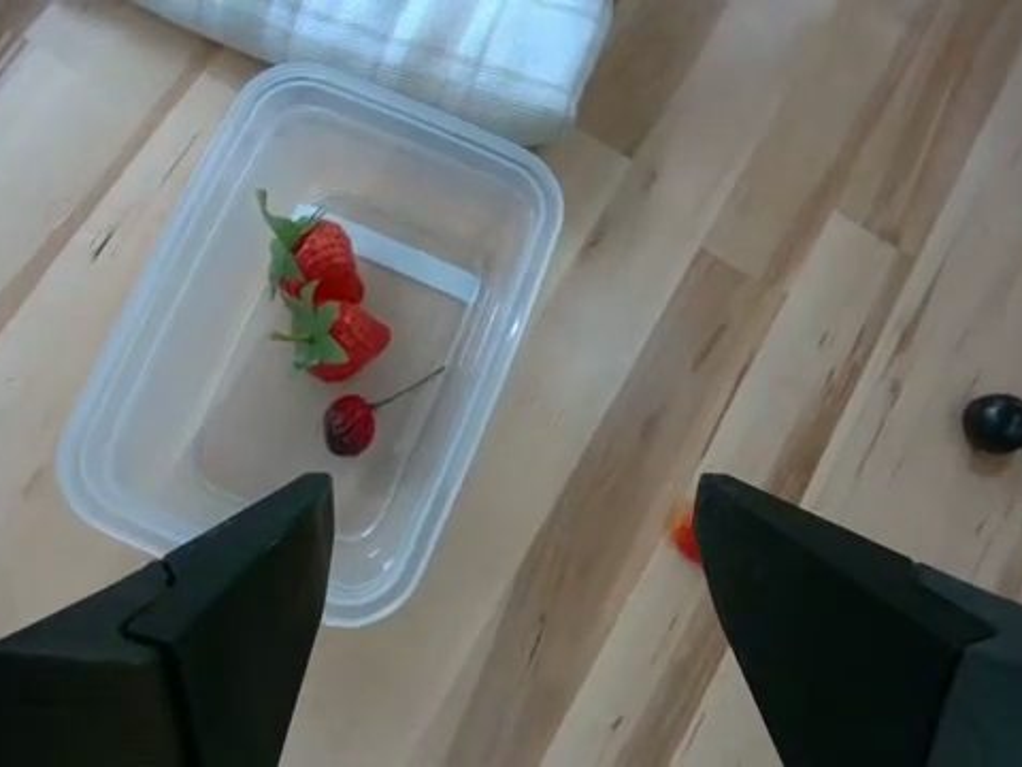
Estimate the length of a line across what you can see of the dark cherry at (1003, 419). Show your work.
Real size ≈ 2.4 cm
Opposite edges: (1003, 395), (1003, 452)
Size in the image = 452 - 395 = 57 px
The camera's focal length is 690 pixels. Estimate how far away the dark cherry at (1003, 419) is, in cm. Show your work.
Distance = focal length · real size / size in the image = 690 · 2.4 / 57 = 29.1 cm
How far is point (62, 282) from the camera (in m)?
0.276
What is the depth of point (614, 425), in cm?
28.5
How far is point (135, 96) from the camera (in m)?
0.292
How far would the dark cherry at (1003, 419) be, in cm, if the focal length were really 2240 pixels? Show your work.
Distance = focal length · real size / size in the image = 2240 · 2.4 / 57 = 94.3 cm
